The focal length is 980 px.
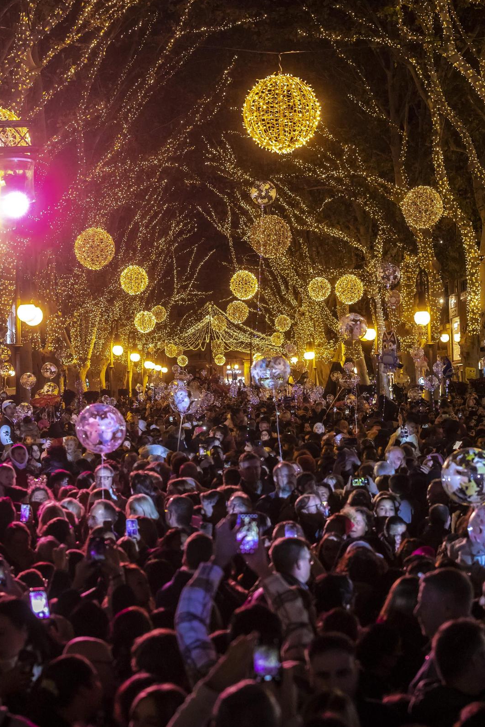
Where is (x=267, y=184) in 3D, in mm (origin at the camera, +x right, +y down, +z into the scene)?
(502, -3564, 19518)

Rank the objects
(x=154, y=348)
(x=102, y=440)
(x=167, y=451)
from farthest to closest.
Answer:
(x=154, y=348) > (x=167, y=451) > (x=102, y=440)

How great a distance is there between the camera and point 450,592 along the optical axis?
459 centimetres

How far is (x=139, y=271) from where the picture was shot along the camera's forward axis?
3020cm

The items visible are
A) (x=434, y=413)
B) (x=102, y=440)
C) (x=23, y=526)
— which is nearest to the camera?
(x=23, y=526)

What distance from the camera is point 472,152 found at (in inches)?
870

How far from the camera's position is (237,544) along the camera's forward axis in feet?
17.1

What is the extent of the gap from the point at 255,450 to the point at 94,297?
2759 centimetres

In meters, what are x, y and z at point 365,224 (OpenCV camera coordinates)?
(4.56, -5.14, 36.36)

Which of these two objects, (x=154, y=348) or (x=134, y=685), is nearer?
(x=134, y=685)

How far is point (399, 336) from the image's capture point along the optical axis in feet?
106

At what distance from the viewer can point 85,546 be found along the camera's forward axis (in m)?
6.52

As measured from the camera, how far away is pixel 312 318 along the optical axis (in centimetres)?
4618

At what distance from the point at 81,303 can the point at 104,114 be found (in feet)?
48.4

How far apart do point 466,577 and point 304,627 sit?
909mm

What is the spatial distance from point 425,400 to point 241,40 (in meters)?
12.2

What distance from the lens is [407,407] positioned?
951 inches

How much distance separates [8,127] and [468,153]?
1327 cm

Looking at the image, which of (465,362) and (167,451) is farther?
(465,362)

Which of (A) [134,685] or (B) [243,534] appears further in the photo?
(B) [243,534]

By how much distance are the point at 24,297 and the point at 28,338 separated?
369 centimetres

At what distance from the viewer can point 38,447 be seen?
1516 centimetres

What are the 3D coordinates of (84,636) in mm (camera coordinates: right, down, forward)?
(-834, 1438, 5159)
